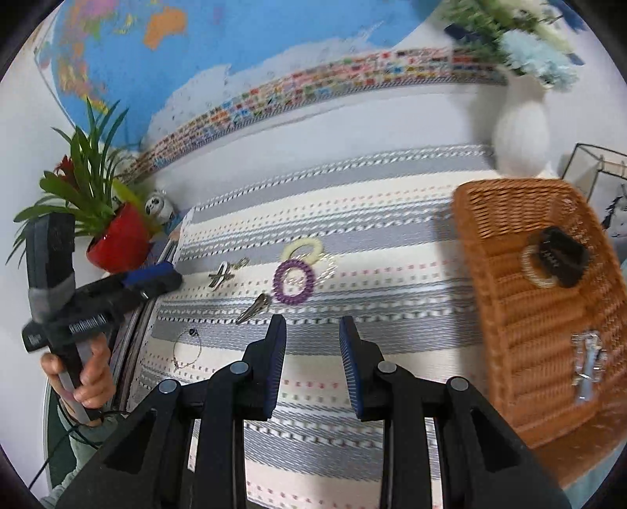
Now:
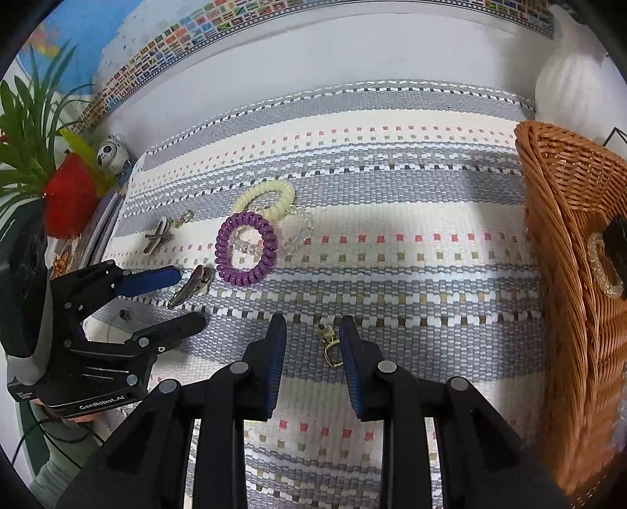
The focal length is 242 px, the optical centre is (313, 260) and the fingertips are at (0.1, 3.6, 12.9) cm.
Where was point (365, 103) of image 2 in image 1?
[365, 176]
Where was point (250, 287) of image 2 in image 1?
[297, 306]
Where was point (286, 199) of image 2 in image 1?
[317, 250]
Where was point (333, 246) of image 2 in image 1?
[348, 277]
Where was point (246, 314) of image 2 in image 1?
[296, 321]
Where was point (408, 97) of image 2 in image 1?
[396, 167]
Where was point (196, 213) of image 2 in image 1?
[251, 260]
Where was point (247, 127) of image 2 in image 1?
[281, 195]
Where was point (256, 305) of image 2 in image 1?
[302, 316]
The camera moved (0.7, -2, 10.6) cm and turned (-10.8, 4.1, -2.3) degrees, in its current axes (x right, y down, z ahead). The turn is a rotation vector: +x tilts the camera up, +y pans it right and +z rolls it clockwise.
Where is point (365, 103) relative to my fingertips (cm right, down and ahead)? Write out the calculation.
Same point in image 1: (365, 176)
Lens distortion: too large to triangulate
Estimated depth: about 21.7 cm
Right of the camera: about 5.6 cm
Down from the camera: about -17.0 cm
Offset = (right, down, depth) - fingertips = (5.6, -17.0, 21.7) - (0.1, 3.6, 12.9) = (5.5, -20.6, 8.8) cm
Between the fingers? no
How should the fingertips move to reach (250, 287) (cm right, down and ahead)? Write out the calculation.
Same point in image 1: (297, 306)
Lens distortion: too large to triangulate
Estimated depth: about 16.8 cm
Right of the camera: about -4.5 cm
Down from the camera: about 2.0 cm
Offset = (right, down, depth) - fingertips = (-4.5, 2.0, 16.8) - (0.1, 3.6, 12.9) = (-4.6, -1.6, 3.9) cm
Between the fingers? no
